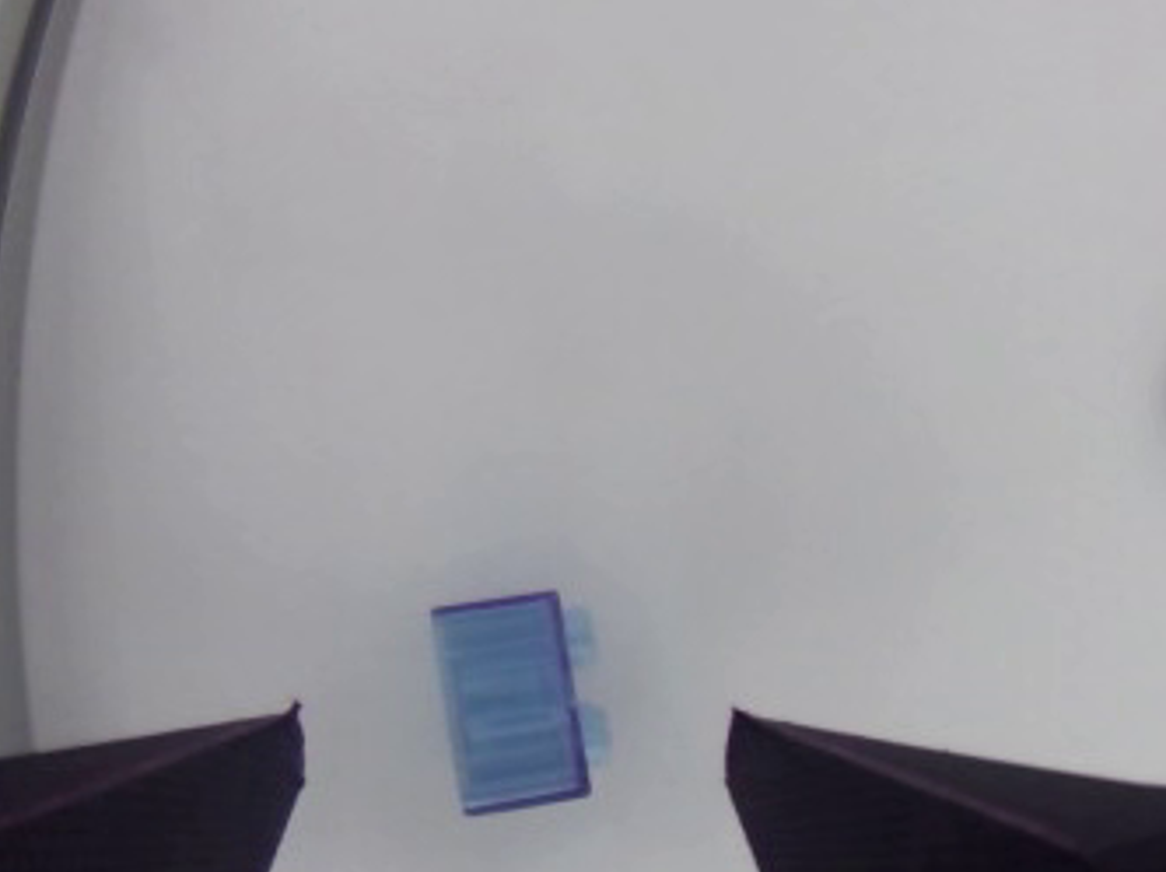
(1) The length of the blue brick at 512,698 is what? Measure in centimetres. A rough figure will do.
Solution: 3
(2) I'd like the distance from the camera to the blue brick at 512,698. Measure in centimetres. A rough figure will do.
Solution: 12
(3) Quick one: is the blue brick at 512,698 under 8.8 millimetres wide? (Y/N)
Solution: N
